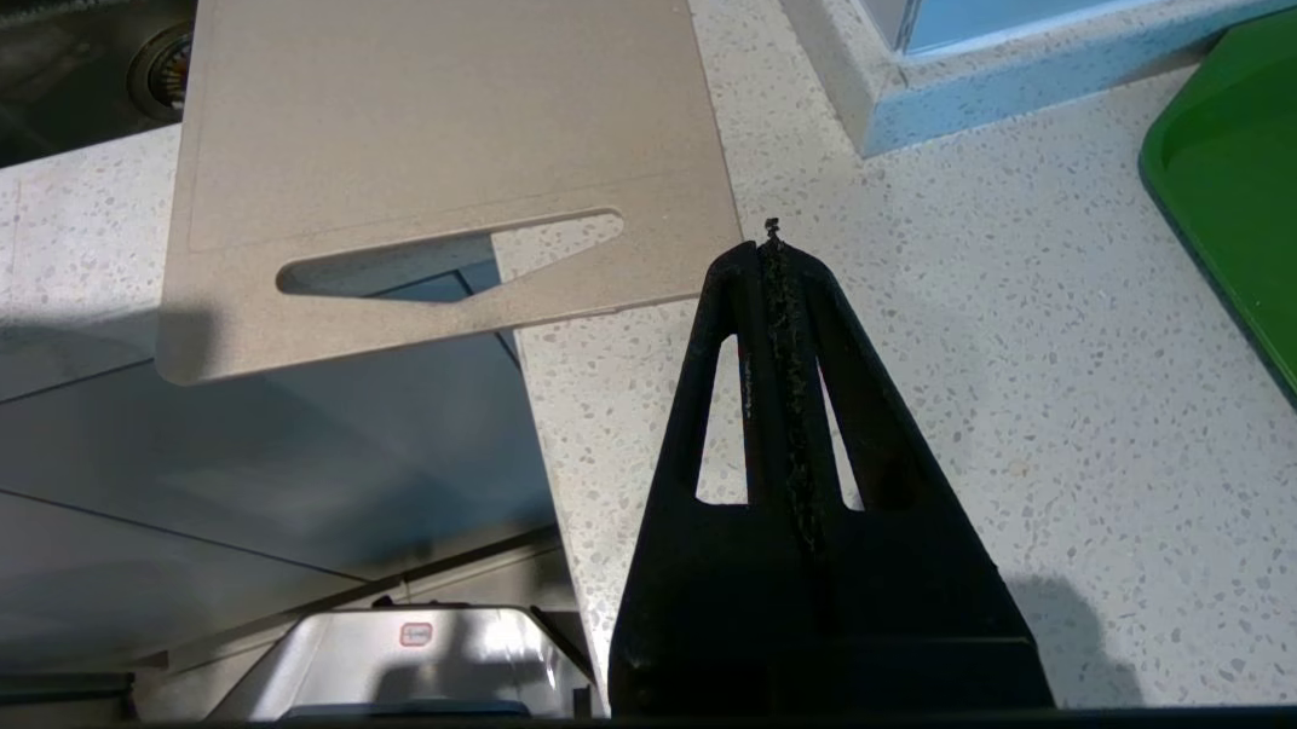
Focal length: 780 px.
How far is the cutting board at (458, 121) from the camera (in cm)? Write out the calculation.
Actual span ≈ 25.3 cm
Edges: (183, 121), (715, 121)
Span in pixels = 715 - 183 = 532 px
Distance from the camera = focal length · actual span / span in pixels = 780 · 25.3 / 532 = 37.1 cm
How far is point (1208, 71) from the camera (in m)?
0.334
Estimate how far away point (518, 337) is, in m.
0.320
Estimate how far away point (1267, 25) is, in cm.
33.8
